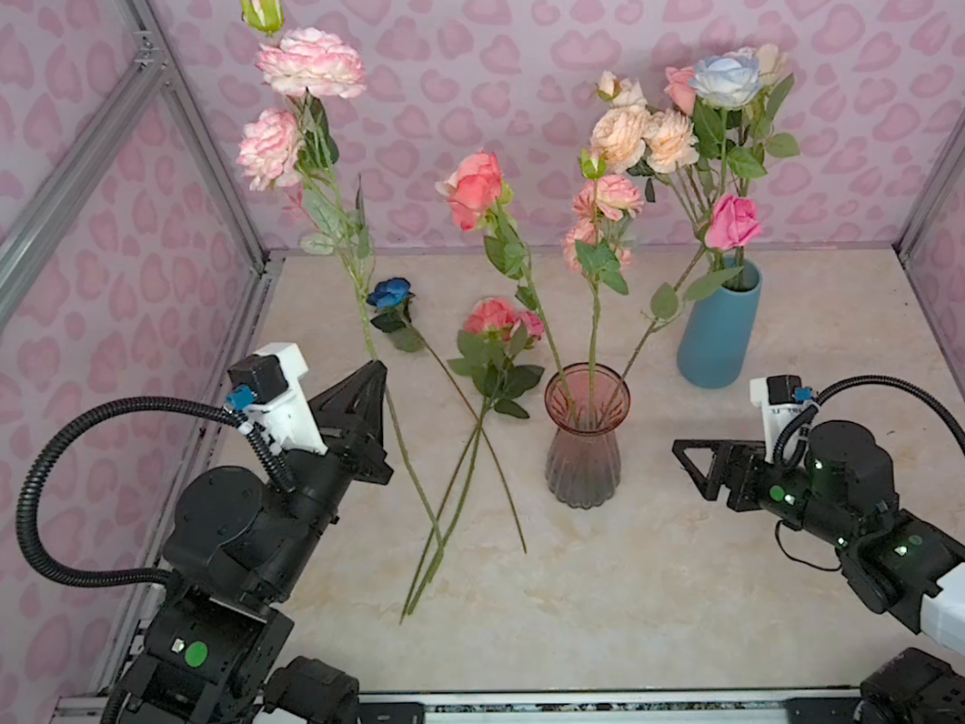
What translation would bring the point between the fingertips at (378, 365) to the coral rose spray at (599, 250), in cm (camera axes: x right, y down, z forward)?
21.0, -11.2, 6.8
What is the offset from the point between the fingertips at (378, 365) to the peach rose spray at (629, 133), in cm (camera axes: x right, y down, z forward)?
24.5, -24.1, 10.3
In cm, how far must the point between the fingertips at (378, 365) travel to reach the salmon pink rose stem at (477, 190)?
20.5
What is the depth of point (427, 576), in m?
0.87
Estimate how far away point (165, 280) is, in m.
1.01
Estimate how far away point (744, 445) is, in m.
0.71
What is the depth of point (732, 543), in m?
0.89
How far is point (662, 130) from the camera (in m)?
0.76
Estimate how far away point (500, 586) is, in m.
0.86
